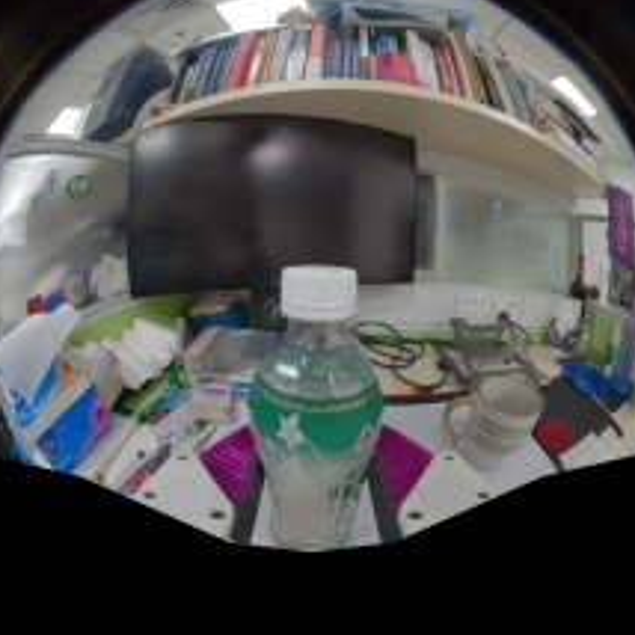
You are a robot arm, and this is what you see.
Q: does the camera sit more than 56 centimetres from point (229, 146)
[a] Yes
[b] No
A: b
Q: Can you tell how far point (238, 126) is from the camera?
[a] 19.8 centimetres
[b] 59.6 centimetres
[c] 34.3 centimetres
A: c
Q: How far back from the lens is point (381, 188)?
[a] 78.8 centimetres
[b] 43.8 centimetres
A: b
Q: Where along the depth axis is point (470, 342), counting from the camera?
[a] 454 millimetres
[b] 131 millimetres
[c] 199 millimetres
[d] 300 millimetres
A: a
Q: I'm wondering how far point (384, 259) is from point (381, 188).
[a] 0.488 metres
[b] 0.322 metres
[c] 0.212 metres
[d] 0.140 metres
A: d
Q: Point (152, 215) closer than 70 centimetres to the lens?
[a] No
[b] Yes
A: b
